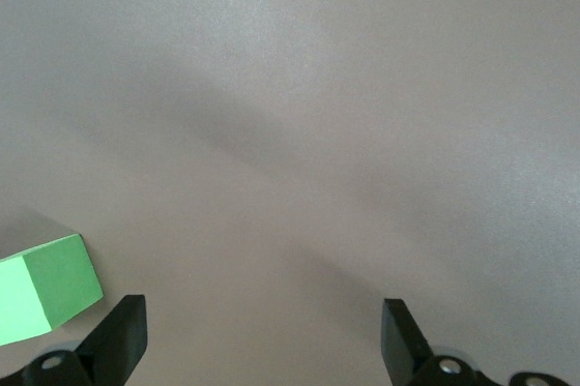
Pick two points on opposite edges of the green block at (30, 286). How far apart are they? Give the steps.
Real size ≈ 6.0 cm
Edge pixels: (18, 254), (47, 331)
Size in the image = √((47 − 18)² + (331 − 254)²) = 82 px
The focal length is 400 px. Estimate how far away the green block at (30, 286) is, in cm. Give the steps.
Depth = focal length × real size / size in the image = 400 × 6.0 / 82 = 29.3 cm
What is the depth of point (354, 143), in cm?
29.1
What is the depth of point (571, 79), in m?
0.26
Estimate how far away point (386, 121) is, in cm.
28.5
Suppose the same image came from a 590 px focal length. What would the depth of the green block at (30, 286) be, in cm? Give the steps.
Depth = focal length × real size / size in the image = 590 × 6.0 / 82 = 43.2 cm
